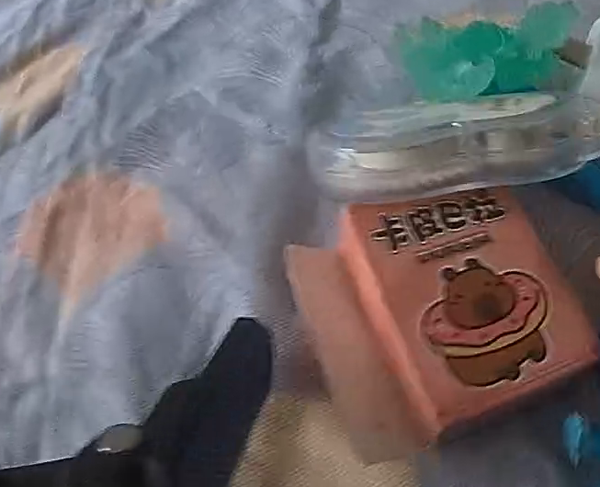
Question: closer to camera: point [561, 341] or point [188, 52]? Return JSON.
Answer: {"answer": "point [561, 341]"}

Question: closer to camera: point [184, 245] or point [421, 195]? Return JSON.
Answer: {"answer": "point [421, 195]"}

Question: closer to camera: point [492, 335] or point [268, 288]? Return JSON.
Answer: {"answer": "point [492, 335]"}

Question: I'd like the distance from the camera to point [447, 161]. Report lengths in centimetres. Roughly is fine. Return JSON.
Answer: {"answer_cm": 12}

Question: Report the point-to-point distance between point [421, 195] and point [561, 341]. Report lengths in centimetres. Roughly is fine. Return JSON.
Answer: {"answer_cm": 5}

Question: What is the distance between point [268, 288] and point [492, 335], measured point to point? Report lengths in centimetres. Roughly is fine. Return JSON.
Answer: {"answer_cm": 6}

